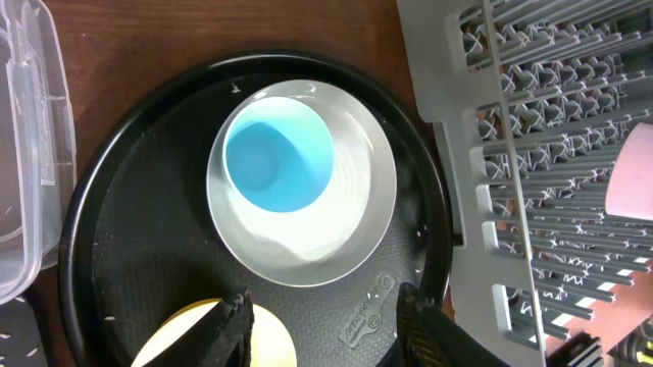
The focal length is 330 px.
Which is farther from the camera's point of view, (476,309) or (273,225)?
(476,309)

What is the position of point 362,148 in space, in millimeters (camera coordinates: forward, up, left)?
(348, 38, -37)

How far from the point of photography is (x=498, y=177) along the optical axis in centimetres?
33.7

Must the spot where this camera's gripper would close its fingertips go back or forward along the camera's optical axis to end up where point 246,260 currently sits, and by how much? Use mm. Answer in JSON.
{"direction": "forward", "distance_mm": 185}

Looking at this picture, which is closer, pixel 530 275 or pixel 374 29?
pixel 530 275

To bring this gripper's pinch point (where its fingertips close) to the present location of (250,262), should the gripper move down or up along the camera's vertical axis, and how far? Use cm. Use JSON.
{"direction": "down", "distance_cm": 3.3}

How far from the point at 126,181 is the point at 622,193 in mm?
409

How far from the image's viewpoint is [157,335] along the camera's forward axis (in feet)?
0.717

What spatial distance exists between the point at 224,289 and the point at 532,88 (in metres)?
0.472

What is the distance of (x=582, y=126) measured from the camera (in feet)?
1.611

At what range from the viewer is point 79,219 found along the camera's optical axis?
22.6 centimetres

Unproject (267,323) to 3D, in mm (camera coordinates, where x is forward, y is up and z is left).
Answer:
(254, -107, 46)

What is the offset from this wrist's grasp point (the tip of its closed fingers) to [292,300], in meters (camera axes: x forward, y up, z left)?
(0.218, -0.076, 0.032)

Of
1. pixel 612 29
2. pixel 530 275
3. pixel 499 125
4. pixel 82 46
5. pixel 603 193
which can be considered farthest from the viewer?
pixel 612 29

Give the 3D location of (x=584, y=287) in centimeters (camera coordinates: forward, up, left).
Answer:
(44.5, -14.1, -34.9)

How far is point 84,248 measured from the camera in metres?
0.234

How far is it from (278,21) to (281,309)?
0.273m

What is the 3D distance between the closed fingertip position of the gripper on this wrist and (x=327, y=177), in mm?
143

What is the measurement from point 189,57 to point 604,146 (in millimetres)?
637

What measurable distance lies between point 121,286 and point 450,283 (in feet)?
1.149

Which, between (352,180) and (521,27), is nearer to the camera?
(352,180)

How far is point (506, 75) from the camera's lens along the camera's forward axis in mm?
450

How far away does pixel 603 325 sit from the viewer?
564mm

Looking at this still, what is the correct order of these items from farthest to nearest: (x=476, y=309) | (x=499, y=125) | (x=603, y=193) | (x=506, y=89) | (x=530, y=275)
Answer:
(x=603, y=193)
(x=506, y=89)
(x=476, y=309)
(x=499, y=125)
(x=530, y=275)

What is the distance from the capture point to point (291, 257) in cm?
31.1

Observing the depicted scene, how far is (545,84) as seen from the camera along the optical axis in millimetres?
484

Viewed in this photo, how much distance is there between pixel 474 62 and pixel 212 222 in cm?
29.0
